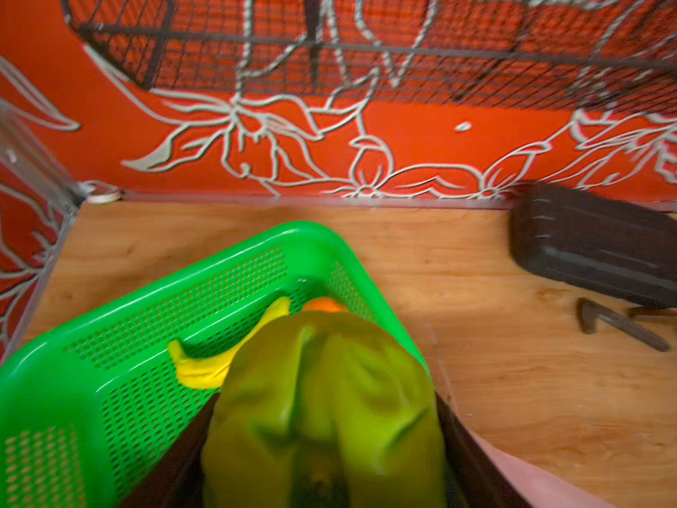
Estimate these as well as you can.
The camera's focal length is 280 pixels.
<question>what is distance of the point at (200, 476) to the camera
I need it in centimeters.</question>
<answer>~7.1 centimeters</answer>
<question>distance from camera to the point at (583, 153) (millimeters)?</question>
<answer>~487 millimeters</answer>
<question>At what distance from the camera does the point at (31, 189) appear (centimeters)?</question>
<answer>~39.1 centimeters</answer>
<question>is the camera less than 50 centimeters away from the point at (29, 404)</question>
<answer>yes</answer>
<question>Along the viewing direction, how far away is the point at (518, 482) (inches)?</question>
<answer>~8.0 inches</answer>
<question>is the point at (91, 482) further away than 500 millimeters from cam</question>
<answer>no</answer>
